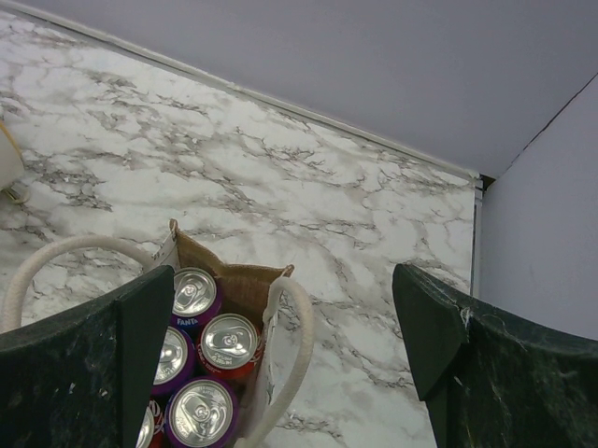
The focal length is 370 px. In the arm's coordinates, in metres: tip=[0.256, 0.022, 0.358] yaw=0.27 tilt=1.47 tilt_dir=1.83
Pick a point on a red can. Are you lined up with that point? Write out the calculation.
Red can: at (229, 349)
Spot straight below the gripper: (245, 388)
Error right in the image ~ -0.019 m
Error up in the image ~ 0.030 m
Image right, in the arm's axes = (cos(yaw), sin(yaw)) = (cos(0.27), sin(0.27)) = (0.964, 0.267)
Image up, in the arm's axes = (-sin(yaw), cos(yaw)) = (-0.267, 0.964)
Move = error right * image right + error up * image up = -0.019 * (0.964, 0.267) + 0.030 * (-0.267, 0.964) = (-0.026, 0.024) m
Target = tip + move = (0.256, 0.022) + (-0.026, 0.024) = (0.230, 0.046) m
Length of the move = sqrt((-0.026)**2 + 0.024**2) = 0.035 m
Lined up (within 0.02 m)? 0.035 >= 0.02, so no
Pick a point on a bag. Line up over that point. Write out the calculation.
Bag: at (254, 288)
Spot straight below the gripper: (245, 388)
Error right in the image ~ 0.001 m
Error up in the image ~ 0.094 m
Image right, in the arm's axes = (cos(yaw), sin(yaw)) = (cos(0.27), sin(0.27)) = (0.964, 0.267)
Image up, in the arm's axes = (-sin(yaw), cos(yaw)) = (-0.267, 0.964)
Move = error right * image right + error up * image up = 0.001 * (0.964, 0.267) + 0.094 * (-0.267, 0.964) = (-0.024, 0.091) m
Target = tip + move = (0.256, 0.022) + (-0.024, 0.091) = (0.232, 0.113) m
Length of the move = sqrt((-0.024)**2 + 0.091**2) = 0.094 m
Lined up before the move (within 0.02 m)? 0.094 >= 0.02, so no
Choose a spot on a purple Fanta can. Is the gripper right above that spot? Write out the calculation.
Purple Fanta can: at (198, 296)
Spot straight below the gripper: (245, 388)
Error right in the image ~ -0.055 m
Error up in the image ~ 0.082 m
Image right, in the arm's axes = (cos(yaw), sin(yaw)) = (cos(0.27), sin(0.27)) = (0.964, 0.267)
Image up, in the arm's axes = (-sin(yaw), cos(yaw)) = (-0.267, 0.964)
Move = error right * image right + error up * image up = -0.055 * (0.964, 0.267) + 0.082 * (-0.267, 0.964) = (-0.075, 0.064) m
Target = tip + move = (0.256, 0.022) + (-0.075, 0.064) = (0.181, 0.086) m
Length of the move = sqrt((-0.075)**2 + 0.064**2) = 0.099 m
Lined up (within 0.02 m)? 0.099 >= 0.02, so no
